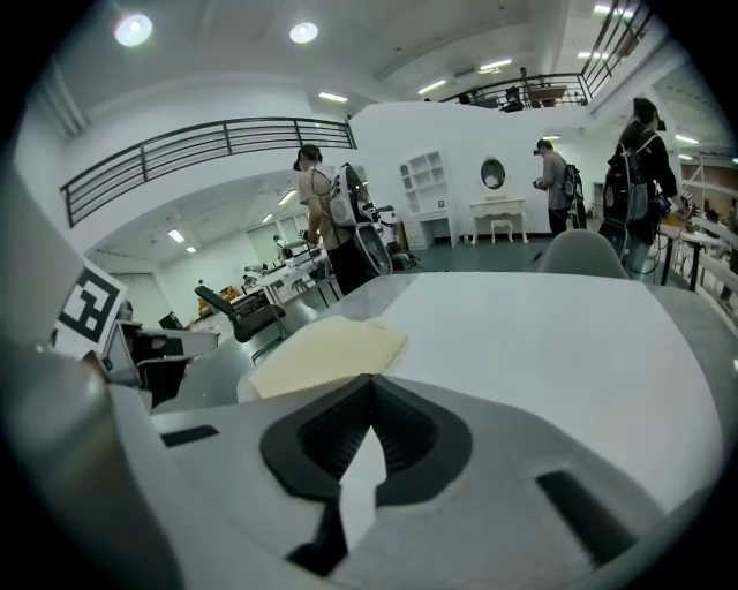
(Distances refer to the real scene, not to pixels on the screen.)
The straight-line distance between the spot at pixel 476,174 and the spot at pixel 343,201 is 312.1 cm.
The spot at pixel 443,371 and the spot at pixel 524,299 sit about 27.0 cm from each other.
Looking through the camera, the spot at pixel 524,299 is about 32.6 cm away.
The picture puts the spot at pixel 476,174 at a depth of 265.1 cm.
